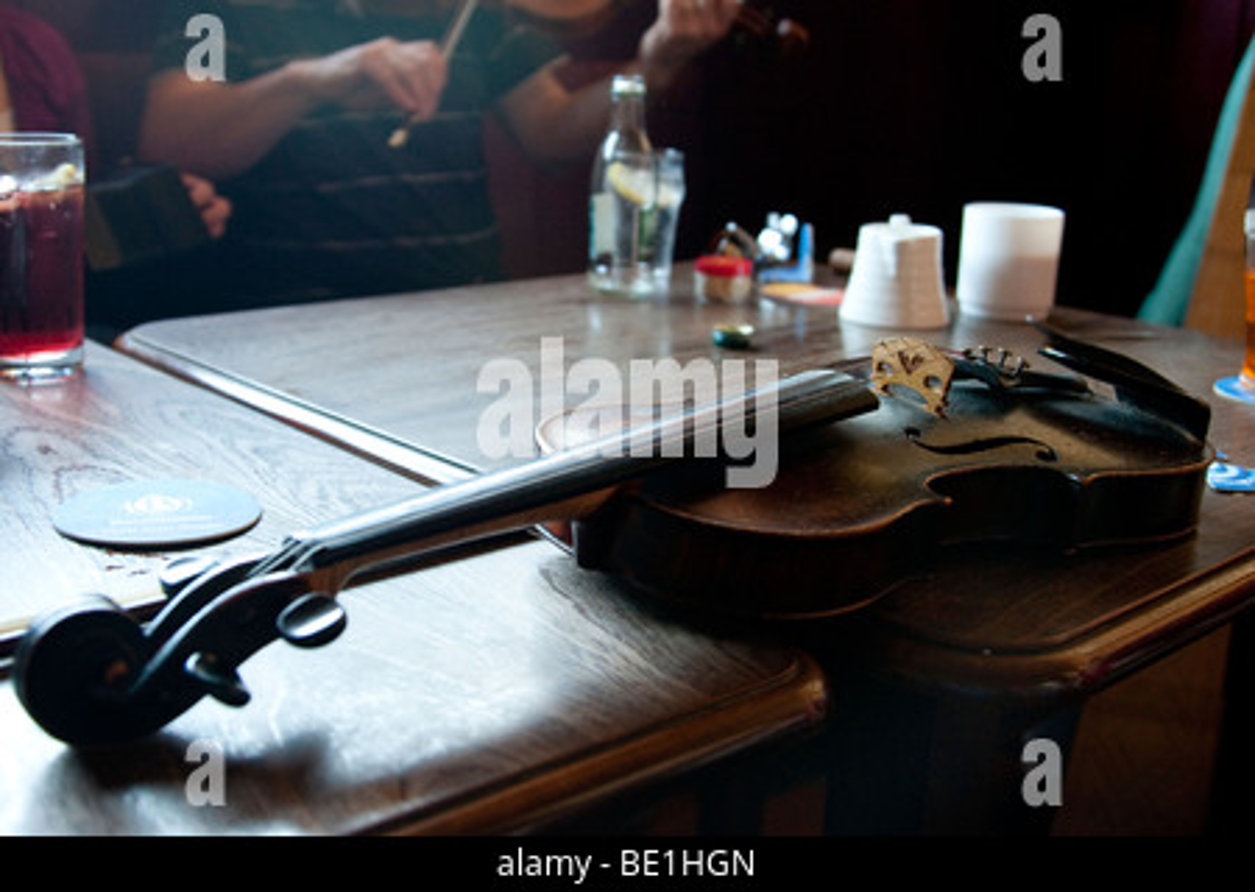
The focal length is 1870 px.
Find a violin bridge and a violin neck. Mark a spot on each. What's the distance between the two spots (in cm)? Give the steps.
Violin bridge: at (913, 372), depth: about 89.4 cm
Violin neck: at (570, 478), depth: about 75.5 cm
Gap in the image plane: about 16.7 cm
Depth gap = 89.4 - 75.5 = 13.9 cm
Total distance = sqrt(gap in the image plane^2 + depth gap^2) = sqrt(16.7^2 + 13.9^2) = 21.7 cm
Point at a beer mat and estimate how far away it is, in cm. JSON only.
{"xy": [157, 514], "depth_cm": 86.4}
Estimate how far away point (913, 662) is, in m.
0.750
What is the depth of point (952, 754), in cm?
83.4
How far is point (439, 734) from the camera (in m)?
0.690
